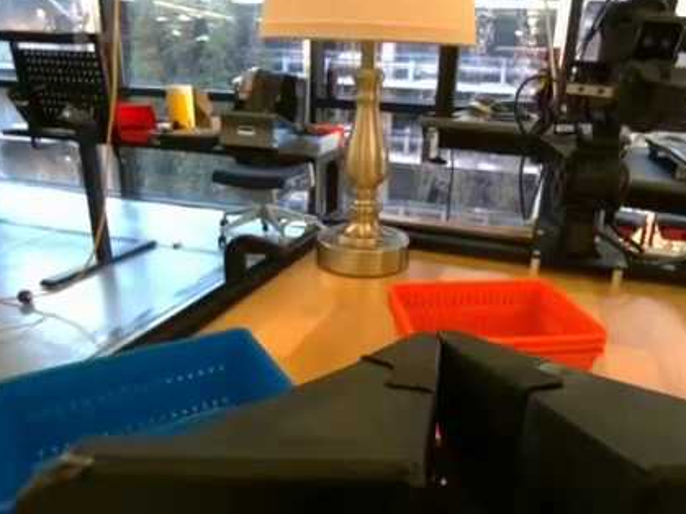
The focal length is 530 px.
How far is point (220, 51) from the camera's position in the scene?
10.261ft

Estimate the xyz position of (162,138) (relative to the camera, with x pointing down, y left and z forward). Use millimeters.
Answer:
(-426, 641, 1965)

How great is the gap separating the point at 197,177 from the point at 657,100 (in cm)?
304.7

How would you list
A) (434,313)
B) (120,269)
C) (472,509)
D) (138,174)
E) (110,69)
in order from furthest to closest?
(138,174) → (120,269) → (110,69) → (434,313) → (472,509)

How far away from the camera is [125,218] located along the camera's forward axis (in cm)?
329.3

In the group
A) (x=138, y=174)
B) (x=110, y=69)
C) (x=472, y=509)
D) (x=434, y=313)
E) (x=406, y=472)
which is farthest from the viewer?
(x=138, y=174)

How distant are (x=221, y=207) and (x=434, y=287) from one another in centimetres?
300.3

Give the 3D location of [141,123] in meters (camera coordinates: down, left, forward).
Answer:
(-0.492, 0.738, 2.027)

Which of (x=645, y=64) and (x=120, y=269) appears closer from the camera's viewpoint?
(x=645, y=64)

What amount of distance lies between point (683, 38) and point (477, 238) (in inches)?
14.44

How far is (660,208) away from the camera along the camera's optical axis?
3.260ft

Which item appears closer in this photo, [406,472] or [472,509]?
[406,472]

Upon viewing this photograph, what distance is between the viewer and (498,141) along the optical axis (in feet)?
3.651

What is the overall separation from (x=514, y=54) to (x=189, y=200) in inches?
81.99

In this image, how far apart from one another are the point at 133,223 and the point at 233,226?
67.5 cm

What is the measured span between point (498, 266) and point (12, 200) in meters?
3.542

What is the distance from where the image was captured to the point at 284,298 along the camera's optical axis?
614 millimetres

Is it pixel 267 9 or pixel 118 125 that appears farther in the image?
pixel 118 125

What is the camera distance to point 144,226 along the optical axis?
10.445 ft

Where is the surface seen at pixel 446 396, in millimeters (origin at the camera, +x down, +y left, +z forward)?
(23, -17, 87)

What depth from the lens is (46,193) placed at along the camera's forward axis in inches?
140.10

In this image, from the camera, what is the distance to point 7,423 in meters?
0.305

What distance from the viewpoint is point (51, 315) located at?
2250 mm
